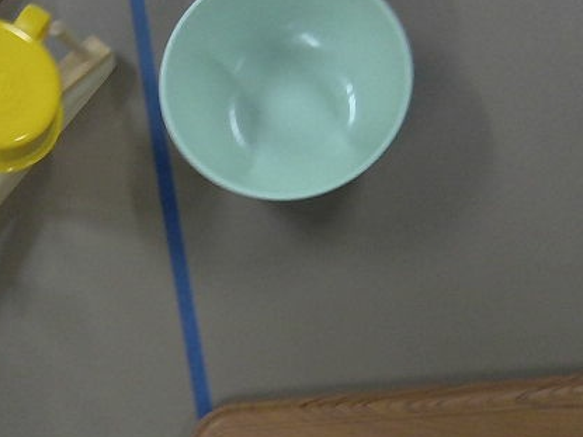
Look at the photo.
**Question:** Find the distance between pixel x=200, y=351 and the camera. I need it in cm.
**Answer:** 38.3 centimeters

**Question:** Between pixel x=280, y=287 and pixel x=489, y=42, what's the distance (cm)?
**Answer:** 19.1 centimeters

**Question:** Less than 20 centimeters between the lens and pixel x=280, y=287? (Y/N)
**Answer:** N

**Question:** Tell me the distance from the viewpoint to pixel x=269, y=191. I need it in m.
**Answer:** 0.350 meters

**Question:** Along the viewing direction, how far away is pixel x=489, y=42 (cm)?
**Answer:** 40.2 centimeters

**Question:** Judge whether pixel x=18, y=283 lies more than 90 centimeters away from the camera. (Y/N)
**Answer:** N

